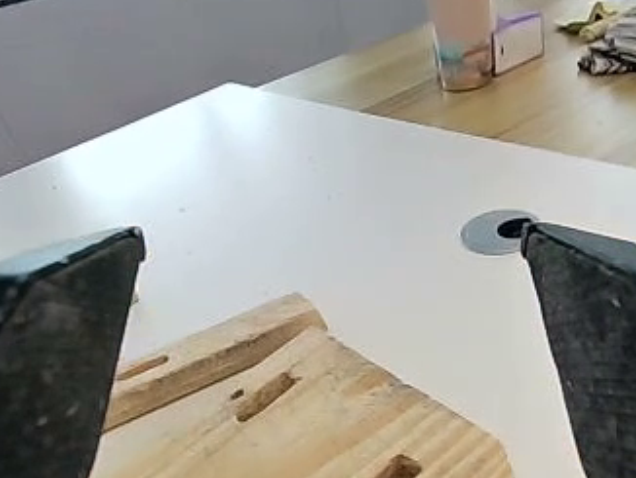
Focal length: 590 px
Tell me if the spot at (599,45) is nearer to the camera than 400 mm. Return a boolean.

False

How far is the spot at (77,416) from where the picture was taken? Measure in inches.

Maybe 3.1 in.

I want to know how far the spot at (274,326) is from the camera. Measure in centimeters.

37.9 cm, roughly.

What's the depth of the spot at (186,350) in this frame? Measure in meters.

0.382 m, roughly.

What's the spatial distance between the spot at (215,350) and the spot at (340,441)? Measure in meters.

Roughly 0.129 m in a straight line.

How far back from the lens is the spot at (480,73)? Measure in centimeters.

The spot at (480,73) sits about 76.4 cm away.

